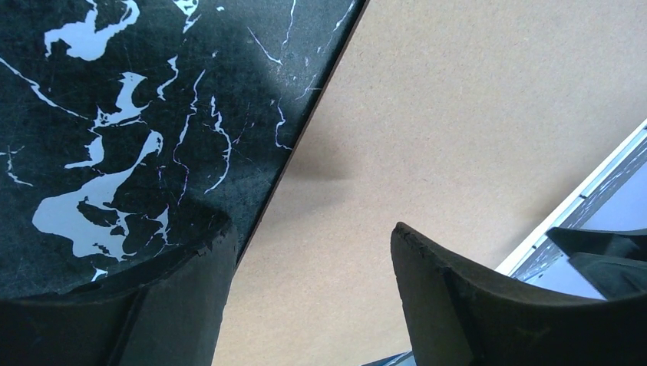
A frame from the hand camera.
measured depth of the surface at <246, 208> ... 146 mm.
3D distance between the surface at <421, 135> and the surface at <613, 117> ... 186 mm.
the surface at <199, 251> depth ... 103 mm.
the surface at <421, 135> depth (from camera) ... 164 mm.
